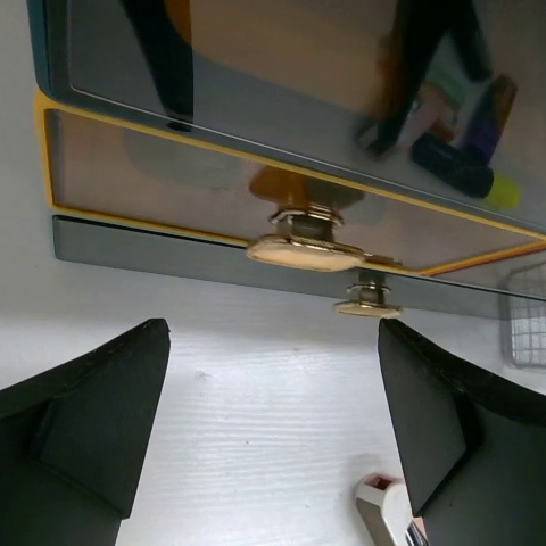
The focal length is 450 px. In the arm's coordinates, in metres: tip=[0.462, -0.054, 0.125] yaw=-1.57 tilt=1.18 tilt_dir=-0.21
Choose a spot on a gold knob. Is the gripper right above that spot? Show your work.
Gold knob: pixel (303, 246)
Spot straight below the gripper: (188, 353)
Gap right in the image ≈ 0.002 m
Gap up in the image ≈ 0.023 m
Image right, in the arm's axes = (cos(yaw), sin(yaw)) = (cos(-1.57), sin(-1.57)) = (0.001, -1.000)
Image up, in the arm's axes = (-sin(yaw), cos(yaw)) = (1.000, 0.001)
Move = gap right × image right + gap up × image up = 0.002 × (0.001, -1.000) + 0.023 × (1.000, 0.001) = (0.023, -0.002) m
New position = tip + move = (0.462, -0.054) + (0.023, -0.002) = (0.485, -0.056) m
Distance to move = √(0.023² + (-0.002)²) = 0.023 m
Lined up (within 0.02 m)? 0.023 ≥ 0.02, so no
